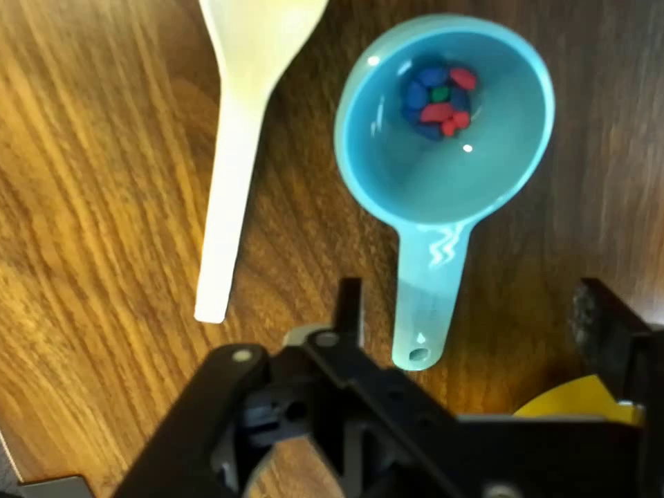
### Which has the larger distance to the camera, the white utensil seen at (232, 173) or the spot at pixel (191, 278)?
spot at pixel (191, 278)

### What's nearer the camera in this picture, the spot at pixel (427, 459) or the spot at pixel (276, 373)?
spot at pixel (427, 459)

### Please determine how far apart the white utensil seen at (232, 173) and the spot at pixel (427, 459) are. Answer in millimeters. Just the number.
118

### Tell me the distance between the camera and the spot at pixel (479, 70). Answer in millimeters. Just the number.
153

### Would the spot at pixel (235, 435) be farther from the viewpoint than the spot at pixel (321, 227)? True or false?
false

